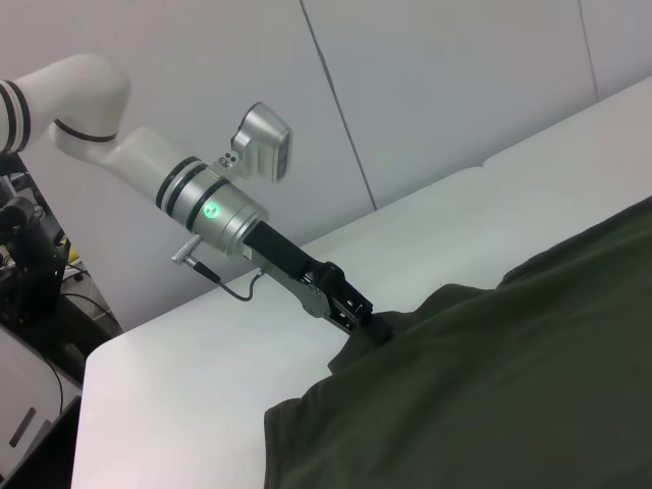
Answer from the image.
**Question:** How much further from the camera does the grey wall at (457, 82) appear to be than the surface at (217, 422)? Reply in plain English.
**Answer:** 31.9 cm behind.

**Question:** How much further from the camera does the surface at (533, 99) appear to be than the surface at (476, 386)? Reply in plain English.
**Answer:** 45.6 cm behind.

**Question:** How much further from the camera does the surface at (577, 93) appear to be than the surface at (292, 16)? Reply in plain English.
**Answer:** 14.6 cm behind.

